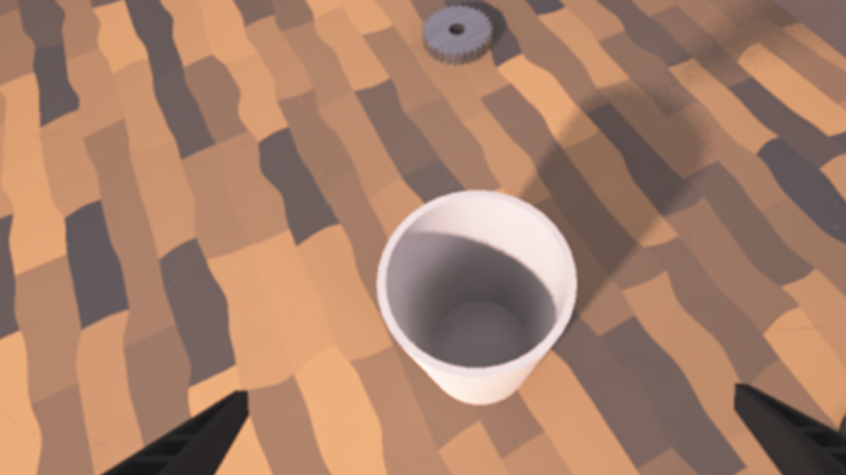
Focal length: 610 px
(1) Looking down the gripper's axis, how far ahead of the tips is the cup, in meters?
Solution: Looks like 0.161m.
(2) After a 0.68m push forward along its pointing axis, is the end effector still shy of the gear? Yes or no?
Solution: no
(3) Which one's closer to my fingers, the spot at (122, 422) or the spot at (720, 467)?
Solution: Closest is the spot at (720, 467).
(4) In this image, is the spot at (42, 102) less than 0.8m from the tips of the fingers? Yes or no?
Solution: yes
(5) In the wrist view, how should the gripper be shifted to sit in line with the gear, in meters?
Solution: 0.008m left and 0.101m up, then it's aligned.
